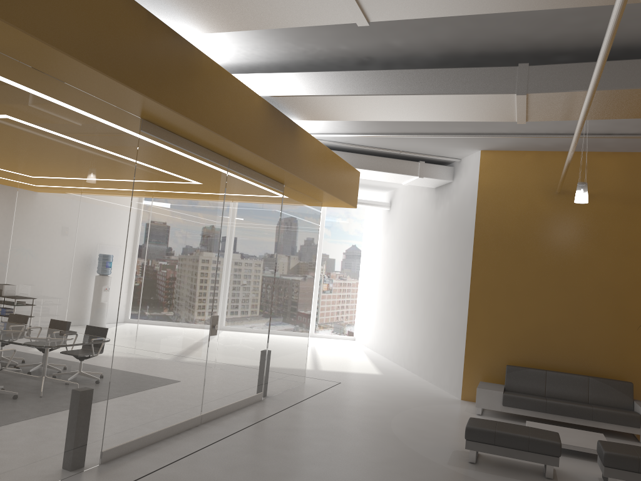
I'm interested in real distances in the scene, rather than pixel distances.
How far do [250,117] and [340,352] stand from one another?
9.32m

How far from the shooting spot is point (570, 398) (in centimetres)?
879

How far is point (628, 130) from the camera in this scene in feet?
26.8

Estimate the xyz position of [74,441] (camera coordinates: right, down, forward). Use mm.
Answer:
(-2141, 1744, 4825)

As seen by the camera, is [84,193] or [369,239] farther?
[369,239]

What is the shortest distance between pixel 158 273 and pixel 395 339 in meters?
9.00

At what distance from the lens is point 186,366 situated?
6395 millimetres

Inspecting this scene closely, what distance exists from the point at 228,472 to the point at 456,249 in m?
6.80

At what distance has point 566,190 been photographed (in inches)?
377

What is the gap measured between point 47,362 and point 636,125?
7967mm

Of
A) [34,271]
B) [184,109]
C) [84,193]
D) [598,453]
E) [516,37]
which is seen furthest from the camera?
[598,453]

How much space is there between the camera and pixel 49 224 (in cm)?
442

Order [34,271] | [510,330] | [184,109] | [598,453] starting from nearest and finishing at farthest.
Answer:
1. [34,271]
2. [184,109]
3. [598,453]
4. [510,330]

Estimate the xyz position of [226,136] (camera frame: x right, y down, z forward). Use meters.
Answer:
(-1.00, -1.10, 5.91)

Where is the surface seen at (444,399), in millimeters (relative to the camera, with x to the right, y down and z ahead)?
(2172, 2785, 9705)

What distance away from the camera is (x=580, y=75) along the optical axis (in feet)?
18.3

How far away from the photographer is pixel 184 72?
512 centimetres

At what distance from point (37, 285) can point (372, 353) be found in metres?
11.6

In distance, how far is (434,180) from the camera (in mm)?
11380

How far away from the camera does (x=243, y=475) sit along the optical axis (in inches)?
206

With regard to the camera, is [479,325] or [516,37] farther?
[479,325]

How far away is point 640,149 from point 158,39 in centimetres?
794

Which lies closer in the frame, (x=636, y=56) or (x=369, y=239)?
(x=636, y=56)
